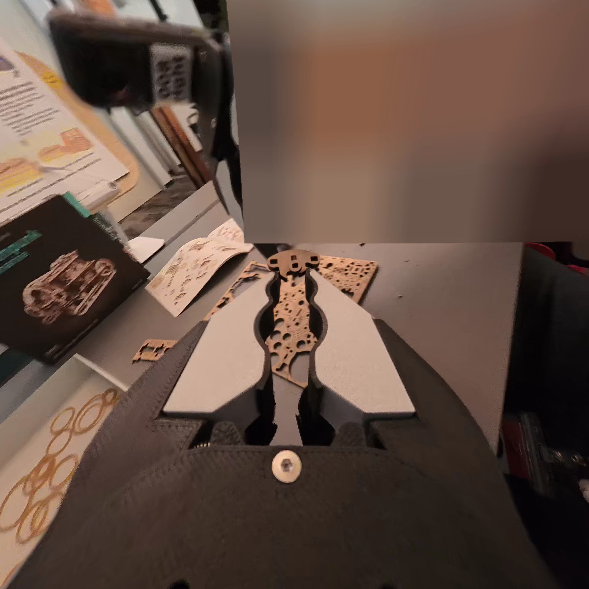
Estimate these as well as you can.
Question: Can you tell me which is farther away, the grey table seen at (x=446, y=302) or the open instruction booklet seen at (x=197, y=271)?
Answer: The open instruction booklet is deeper.

